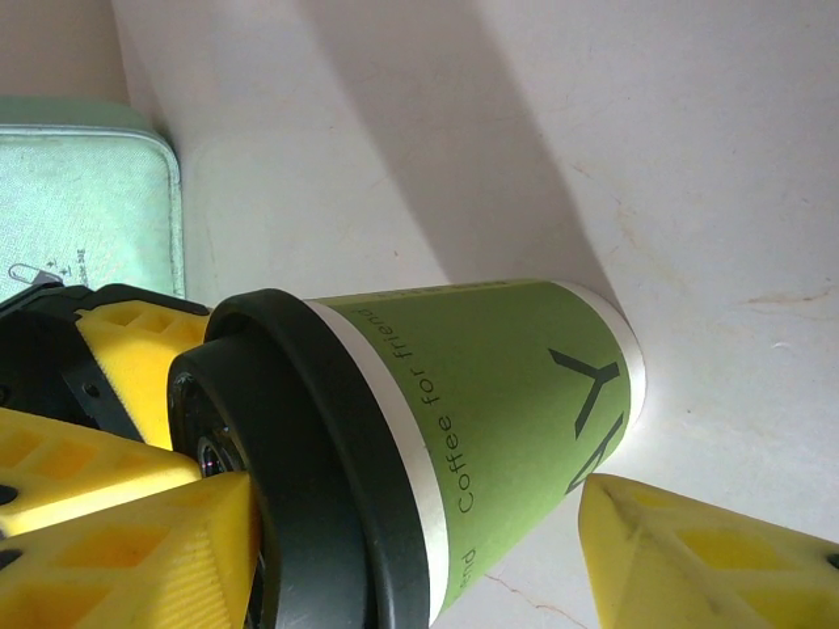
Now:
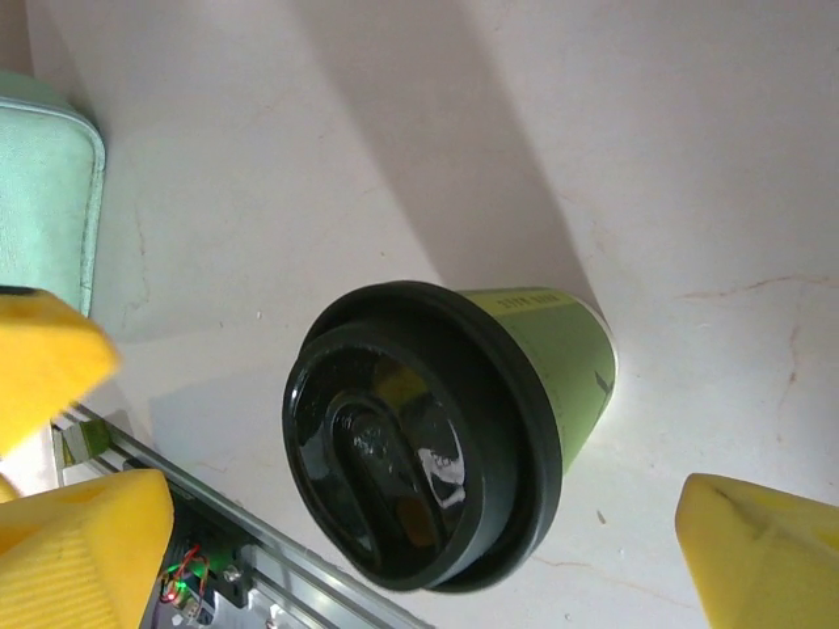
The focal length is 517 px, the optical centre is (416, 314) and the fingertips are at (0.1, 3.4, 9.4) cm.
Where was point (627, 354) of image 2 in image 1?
[662, 376]
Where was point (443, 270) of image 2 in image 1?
[450, 267]
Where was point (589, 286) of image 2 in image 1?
[609, 282]
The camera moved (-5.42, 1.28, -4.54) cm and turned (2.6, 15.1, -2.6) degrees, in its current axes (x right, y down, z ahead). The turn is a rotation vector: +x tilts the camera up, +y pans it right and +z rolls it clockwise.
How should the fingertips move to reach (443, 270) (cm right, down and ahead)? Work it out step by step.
In image 1: (450, 267)
Lens distortion: small
Corrected for the turn = (450, 267) rotated by (-2.6, -15.1, 2.6) degrees = (314, 289)
Parallax in x = 314 − 443 = -129 px
Pixels from centre = 314 − 416 = -102 px
Depth = (focal length × move right − pixels from centre × move ahead) ÷ parallax = (517 × (-5.42) − (-102) × (-4.54)) ÷ (-129) = (-2802.14 − 463.08) ÷ (-129) = -3265.22 ÷ (-129) = 25.3 cm
Right of the camera = (x − centre x) × depth ÷ focal length = (443 − 416) × 25.3 ÷ 517 = 1.3 cm
Down from the camera = (y − centre y) × depth ÷ focal length = (270 − 314) × 25.3 ÷ 517 = -2.2 cm
Offset = (right, down, depth) − fingertips = (1.3, -2.2, 25.3) − (0.1, 3.4, 9.4) = (1.2, -5.6, 15.9) cm
Would closing now pinch that exact spot? no
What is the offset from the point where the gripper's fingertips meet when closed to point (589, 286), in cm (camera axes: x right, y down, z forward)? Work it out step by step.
In image 1: (609, 282)
Lens distortion: small
Corrected for the turn = (609, 282) rotated by (-2.6, -15.1, 2.6) degrees = (465, 312)
Parallax in x = 465 − 589 = -124 px
Pixels from centre = 465 − 416 = 49 px
Depth = (focal length × move right − pixels from centre × move ahead) ÷ parallax = (517 × (-5.42) − 49 × (-4.54)) ÷ (-124) = (-2802.14 − (-222.46)) ÷ (-124) = -2579.68 ÷ (-124) = 20.8 cm
Right of the camera = (x − centre x) × depth ÷ focal length = (589 − 416) × 20.8 ÷ 517 = 7.0 cm
Down from the camera = (y − centre y) × depth ÷ focal length = (286 − 314) × 20.8 ÷ 517 = -1.1 cm
Offset = (right, down, depth) − fingertips = (7.0, -1.1, 20.8) − (0.1, 3.4, 9.4) = (6.9, -4.5, 11.4) cm
Would closing now pinch that exact spot? no
